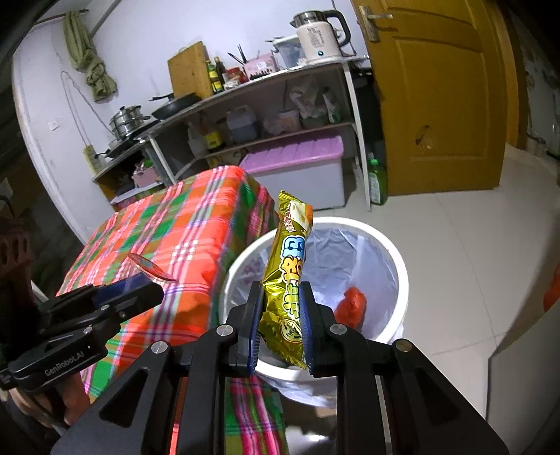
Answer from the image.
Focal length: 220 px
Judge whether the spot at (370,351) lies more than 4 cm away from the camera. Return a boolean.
true
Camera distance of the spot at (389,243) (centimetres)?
25
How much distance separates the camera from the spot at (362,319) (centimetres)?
29
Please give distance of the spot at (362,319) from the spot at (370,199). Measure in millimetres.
842
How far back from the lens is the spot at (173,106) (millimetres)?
913
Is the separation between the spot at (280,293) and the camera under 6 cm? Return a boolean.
false
